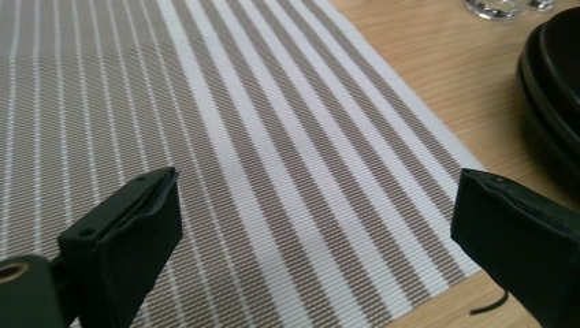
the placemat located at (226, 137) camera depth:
7 in.
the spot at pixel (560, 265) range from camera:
2 in.
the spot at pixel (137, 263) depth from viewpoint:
3 in.
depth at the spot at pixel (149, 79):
8 in.
